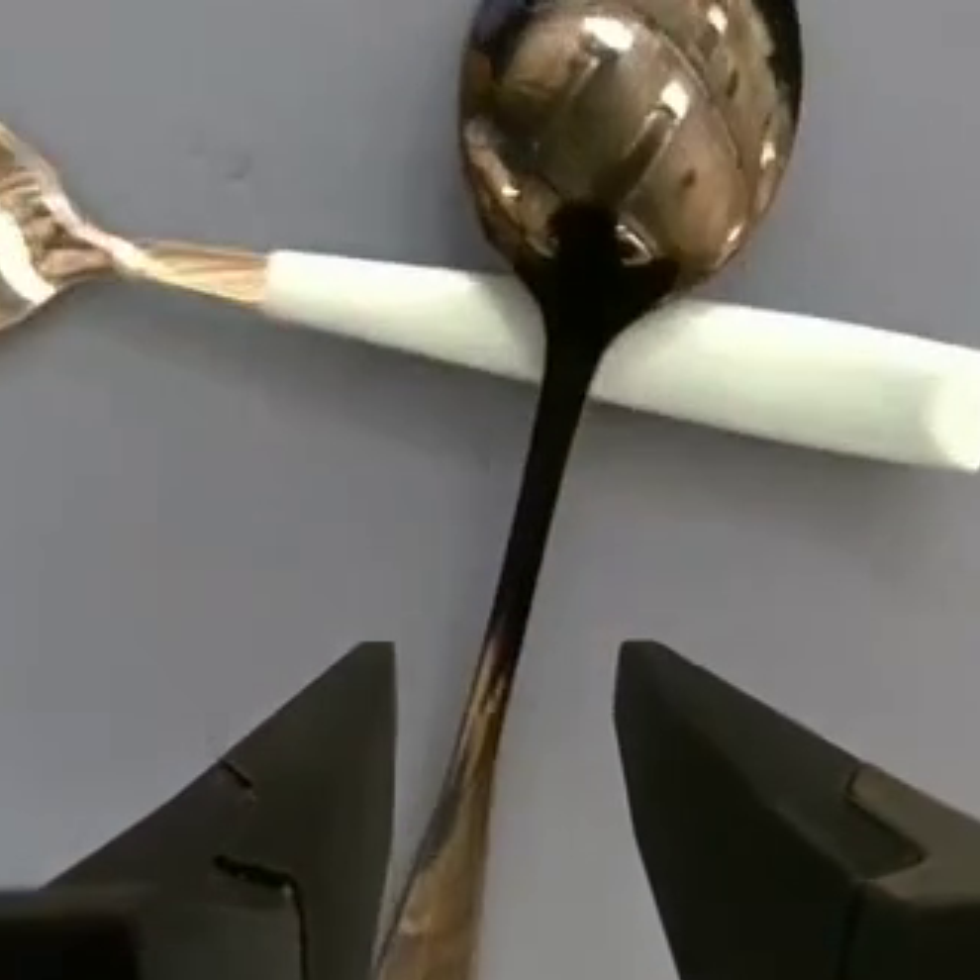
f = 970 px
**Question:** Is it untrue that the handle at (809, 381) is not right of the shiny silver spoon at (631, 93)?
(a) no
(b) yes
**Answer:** b

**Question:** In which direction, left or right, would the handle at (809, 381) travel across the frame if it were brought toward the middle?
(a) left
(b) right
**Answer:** a

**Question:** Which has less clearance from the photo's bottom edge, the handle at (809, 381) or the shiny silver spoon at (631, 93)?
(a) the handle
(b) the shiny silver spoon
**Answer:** a

